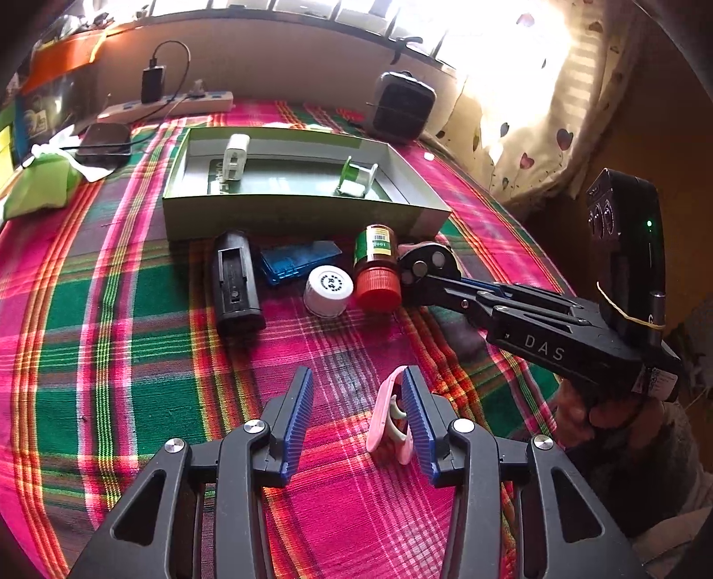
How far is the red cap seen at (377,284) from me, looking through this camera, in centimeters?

16.1 cm

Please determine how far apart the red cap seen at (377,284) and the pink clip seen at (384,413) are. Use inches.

2.9 in

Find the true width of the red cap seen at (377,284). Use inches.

1.0 in

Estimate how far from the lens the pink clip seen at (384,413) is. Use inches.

4.8 in

